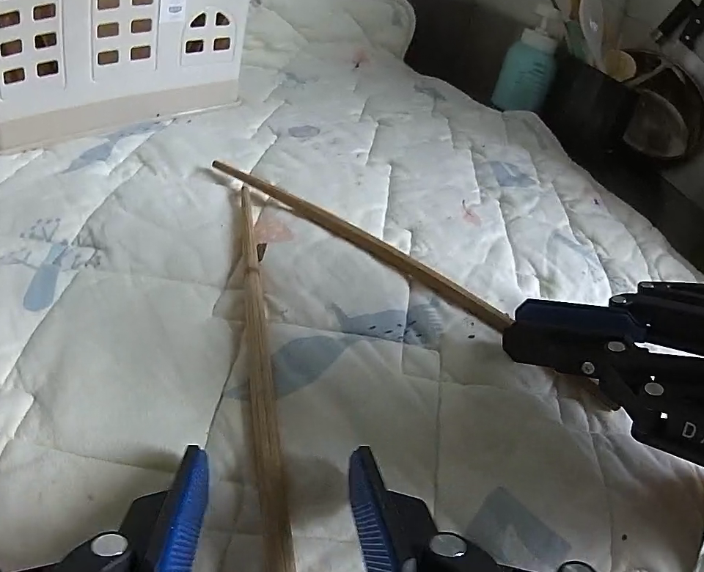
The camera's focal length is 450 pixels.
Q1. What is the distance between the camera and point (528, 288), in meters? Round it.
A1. About 0.23 meters

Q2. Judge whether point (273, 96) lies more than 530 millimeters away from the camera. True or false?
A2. False

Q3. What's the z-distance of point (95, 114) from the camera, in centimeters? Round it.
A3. About 25 centimeters

